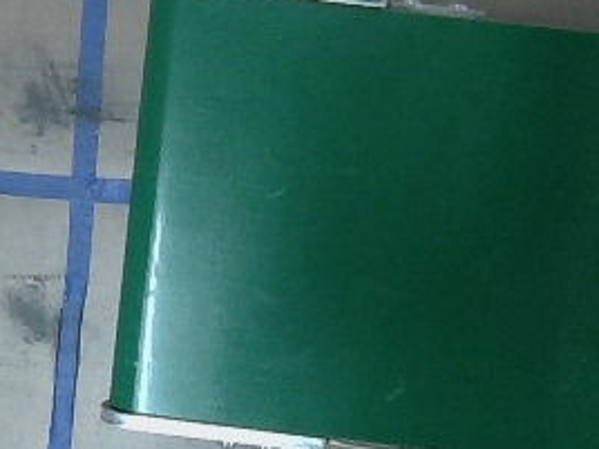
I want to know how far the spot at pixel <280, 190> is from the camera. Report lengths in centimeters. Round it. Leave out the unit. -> 36
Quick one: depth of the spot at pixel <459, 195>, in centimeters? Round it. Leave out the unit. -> 36
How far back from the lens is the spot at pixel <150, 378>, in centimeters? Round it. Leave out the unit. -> 36
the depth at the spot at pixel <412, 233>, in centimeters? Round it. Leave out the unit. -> 36
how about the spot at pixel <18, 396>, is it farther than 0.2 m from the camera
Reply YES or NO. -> YES.
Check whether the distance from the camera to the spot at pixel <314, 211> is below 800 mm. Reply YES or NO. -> YES.
